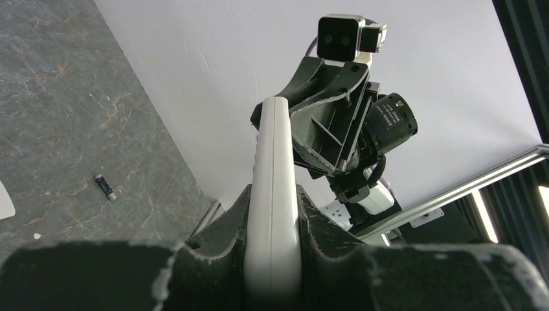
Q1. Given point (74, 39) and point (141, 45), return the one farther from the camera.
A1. Point (141, 45).

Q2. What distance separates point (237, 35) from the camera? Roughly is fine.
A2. 757 millimetres.

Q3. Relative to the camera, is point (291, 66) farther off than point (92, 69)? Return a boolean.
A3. True

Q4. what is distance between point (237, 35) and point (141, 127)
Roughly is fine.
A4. 358 millimetres.

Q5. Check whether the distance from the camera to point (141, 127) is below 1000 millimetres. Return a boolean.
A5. True

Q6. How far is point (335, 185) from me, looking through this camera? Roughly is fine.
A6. 385 millimetres.

